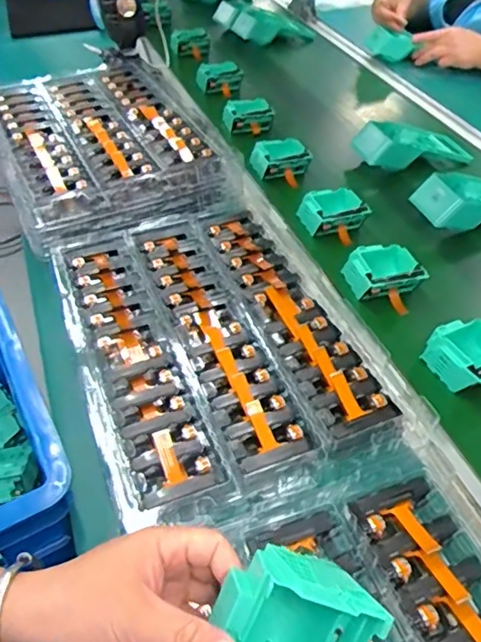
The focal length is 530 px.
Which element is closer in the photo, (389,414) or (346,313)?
(389,414)

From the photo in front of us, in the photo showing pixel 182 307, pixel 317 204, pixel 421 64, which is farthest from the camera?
pixel 421 64

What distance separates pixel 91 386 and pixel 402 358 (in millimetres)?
328

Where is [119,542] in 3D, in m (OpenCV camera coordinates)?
(-0.068, 0.124, 0.292)

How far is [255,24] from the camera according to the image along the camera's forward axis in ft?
4.062

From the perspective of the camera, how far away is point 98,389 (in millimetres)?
479

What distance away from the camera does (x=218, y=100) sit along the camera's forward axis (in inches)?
41.58

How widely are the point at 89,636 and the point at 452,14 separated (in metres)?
1.436

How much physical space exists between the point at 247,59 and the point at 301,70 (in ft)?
0.502

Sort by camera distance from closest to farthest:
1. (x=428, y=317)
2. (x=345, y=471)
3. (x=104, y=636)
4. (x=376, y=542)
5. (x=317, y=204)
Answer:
(x=104, y=636) < (x=376, y=542) < (x=345, y=471) < (x=428, y=317) < (x=317, y=204)

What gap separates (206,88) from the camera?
1031 millimetres

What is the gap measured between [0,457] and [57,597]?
0.515m

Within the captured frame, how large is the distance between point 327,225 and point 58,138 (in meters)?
0.380

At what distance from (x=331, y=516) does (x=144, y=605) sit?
0.575ft

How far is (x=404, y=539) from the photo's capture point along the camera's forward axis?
38.6cm

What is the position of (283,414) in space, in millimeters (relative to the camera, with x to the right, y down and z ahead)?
(38, 82, 460)

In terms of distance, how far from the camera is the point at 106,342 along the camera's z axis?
1.711ft

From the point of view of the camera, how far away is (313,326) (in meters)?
0.535

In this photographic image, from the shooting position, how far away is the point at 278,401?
0.470 m

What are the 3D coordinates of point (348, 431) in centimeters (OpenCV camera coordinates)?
(9.2, 9.5, 45.1)

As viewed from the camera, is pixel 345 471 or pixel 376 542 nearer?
pixel 376 542

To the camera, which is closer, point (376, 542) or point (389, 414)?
point (376, 542)

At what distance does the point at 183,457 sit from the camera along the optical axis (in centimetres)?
43.0
